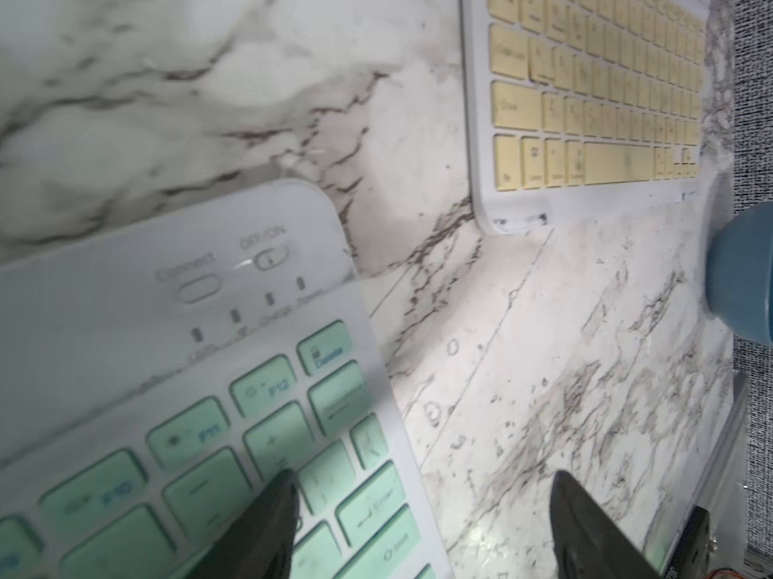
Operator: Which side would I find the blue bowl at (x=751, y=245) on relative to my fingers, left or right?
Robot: right
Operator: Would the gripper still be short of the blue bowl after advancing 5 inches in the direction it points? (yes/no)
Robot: yes
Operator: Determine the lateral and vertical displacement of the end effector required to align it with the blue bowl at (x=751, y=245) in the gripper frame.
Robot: right 10.7 inches, down 1.3 inches
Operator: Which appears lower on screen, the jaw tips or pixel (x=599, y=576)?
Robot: pixel (x=599, y=576)
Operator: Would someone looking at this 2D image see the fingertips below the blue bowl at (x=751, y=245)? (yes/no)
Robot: yes
